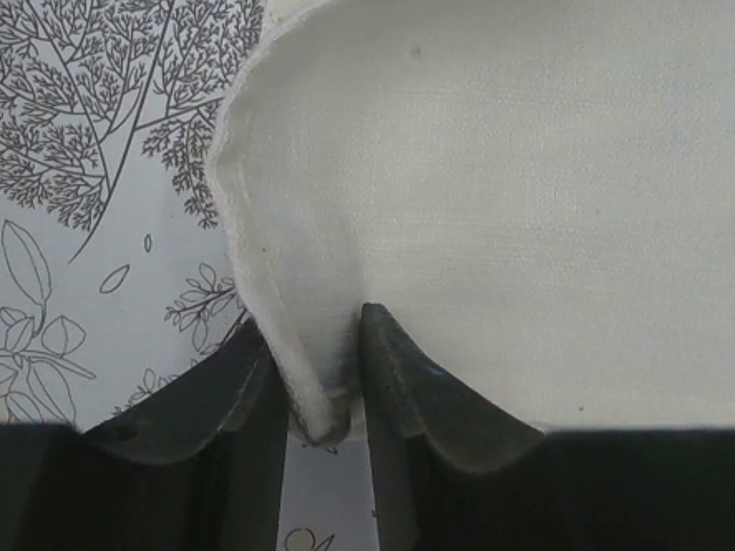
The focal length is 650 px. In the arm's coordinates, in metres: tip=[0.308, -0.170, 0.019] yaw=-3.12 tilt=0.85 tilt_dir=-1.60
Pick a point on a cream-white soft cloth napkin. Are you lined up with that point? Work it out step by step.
Cream-white soft cloth napkin: at (550, 112)
Going straight down, the gripper lands at: (326, 316)
Error right in the picture ≈ 0.052 m
Error up in the picture ≈ 0.047 m
Picture right, in the arm's axes = (cos(yaw), sin(yaw)) = (cos(-3.12), sin(-3.12)) = (-1.000, -0.022)
Picture up, in the arm's axes = (-sin(yaw), cos(yaw)) = (0.022, -1.000)
Move = error right × picture right + error up × picture up = 0.052 × (-1.000, -0.022) + 0.047 × (0.022, -1.000) = (-0.051, -0.048) m
New position = tip + move = (0.308, -0.170) + (-0.051, -0.048) = (0.257, -0.218) m
Length of the move = √((-0.051)² + (-0.048)²) = 0.070 m
Lined up (within 0.02 m)? 0.070 ≥ 0.02, so no
